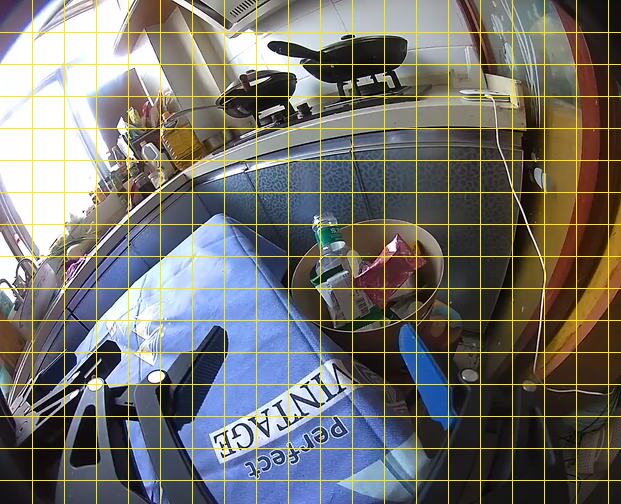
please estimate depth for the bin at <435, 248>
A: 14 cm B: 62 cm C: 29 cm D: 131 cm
C
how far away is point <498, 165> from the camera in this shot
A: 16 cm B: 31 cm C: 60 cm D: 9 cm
B
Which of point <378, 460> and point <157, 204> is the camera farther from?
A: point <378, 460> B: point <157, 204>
B
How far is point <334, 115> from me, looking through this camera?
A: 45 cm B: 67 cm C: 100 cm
A
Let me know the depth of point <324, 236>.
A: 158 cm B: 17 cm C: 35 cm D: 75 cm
C
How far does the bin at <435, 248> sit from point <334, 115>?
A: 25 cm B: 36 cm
B
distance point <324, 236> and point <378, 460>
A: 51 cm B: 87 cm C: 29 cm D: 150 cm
C
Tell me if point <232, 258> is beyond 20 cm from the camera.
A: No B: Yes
B
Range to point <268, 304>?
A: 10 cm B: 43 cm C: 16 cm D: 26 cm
D
